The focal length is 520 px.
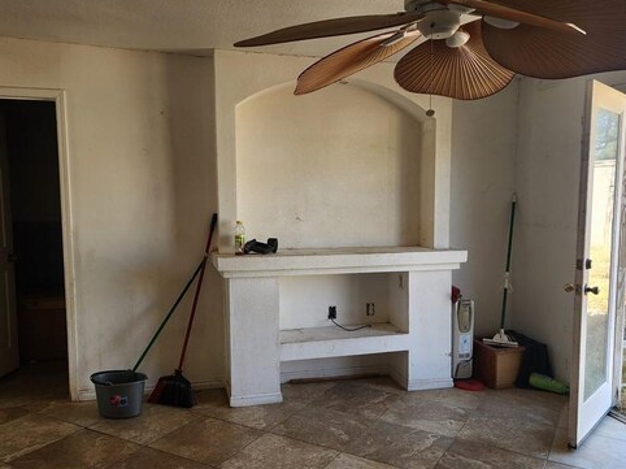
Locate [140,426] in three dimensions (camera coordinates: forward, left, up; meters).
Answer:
(3.19, 1.09, -1.22)

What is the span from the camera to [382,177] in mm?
4147

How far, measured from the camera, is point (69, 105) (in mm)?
3508

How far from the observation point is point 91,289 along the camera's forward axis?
3599 mm

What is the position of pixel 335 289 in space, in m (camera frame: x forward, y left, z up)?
(4.08, -0.18, -0.44)

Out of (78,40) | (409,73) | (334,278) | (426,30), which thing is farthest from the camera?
(334,278)

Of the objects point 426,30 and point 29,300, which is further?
point 29,300

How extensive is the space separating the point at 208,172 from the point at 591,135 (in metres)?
2.48

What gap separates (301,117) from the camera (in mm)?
3946

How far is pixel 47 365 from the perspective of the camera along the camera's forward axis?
14.6 ft

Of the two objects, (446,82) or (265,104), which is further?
(265,104)

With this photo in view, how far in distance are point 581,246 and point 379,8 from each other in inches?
67.6

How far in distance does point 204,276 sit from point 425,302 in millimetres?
1667

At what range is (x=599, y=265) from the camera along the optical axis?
10.3 ft

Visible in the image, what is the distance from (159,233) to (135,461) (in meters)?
1.61

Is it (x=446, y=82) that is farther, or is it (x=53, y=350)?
(x=53, y=350)

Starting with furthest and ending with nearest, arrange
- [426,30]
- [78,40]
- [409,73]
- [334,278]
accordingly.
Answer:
[334,278] → [78,40] → [409,73] → [426,30]

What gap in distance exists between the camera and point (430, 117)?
3.97m

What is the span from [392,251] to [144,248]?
183 cm

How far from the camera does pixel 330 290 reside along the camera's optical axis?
407cm

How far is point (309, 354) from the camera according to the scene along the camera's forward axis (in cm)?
366

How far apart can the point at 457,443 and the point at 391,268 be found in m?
1.27

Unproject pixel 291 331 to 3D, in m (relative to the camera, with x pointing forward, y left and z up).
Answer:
(3.94, 0.17, -0.75)
